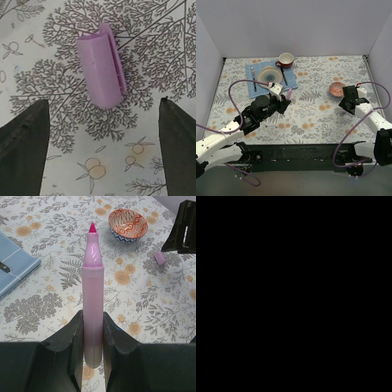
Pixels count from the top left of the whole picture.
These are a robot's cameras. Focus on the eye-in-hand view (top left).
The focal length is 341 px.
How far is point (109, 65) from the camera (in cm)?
17.6
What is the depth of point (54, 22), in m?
0.195
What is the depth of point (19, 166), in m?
0.097
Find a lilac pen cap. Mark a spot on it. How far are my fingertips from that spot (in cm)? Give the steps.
Where the fingertips would meet: pixel (104, 108), depth ~ 14.9 cm
Lilac pen cap: pixel (103, 65), depth ~ 17.6 cm
Forward = object depth - fingertip depth = 17.6 - 14.9 = 2.7 cm
Right of the fingertips ~ -0.1 cm
Down from the fingertips ~ -1.9 cm
Total distance = sqrt(forward**2 + right**2 + down**2) = sqrt(2.7**2 + (-0.1)**2 + (-1.9)**2) = 3.3 cm
